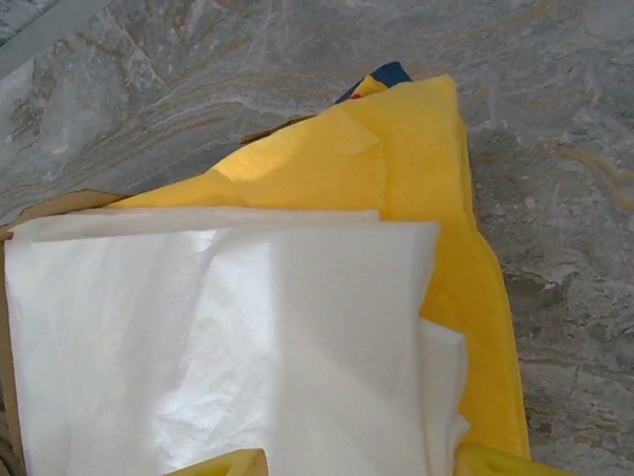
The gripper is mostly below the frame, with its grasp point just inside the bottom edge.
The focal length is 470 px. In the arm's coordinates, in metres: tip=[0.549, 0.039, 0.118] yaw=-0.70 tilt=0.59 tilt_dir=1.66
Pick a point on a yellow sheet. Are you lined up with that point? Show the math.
Yellow sheet: at (448, 193)
Going straight down, the gripper lands at: (398, 432)
Offset right in the image ≈ 0.015 m
Offset up in the image ≈ 0.055 m
Image right, in the arm's axes = (cos(yaw), sin(yaw)) = (cos(-0.70), sin(-0.70)) = (0.765, -0.644)
Image up, in the arm's axes = (-sin(yaw), cos(yaw)) = (0.644, 0.765)
Move = offset right × image right + offset up × image up = 0.015 × (0.765, -0.644) + 0.055 × (0.644, 0.765) = (0.047, 0.032) m
Target = tip + move = (0.549, 0.039) + (0.047, 0.032) = (0.596, 0.071) m
Distance to move = √(0.047² + 0.032²) = 0.057 m
Lined up (within 0.02 m)? 0.057 ≥ 0.02, so no
